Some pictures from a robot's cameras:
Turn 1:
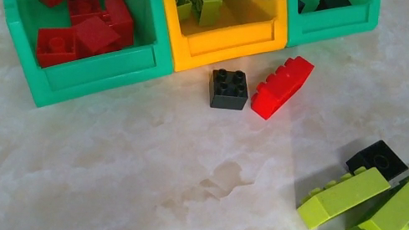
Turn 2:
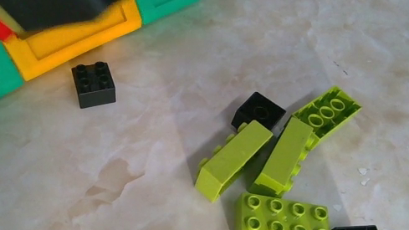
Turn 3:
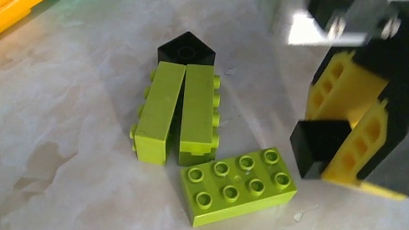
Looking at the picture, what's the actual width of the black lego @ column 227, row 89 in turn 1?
I'd say 34 mm.
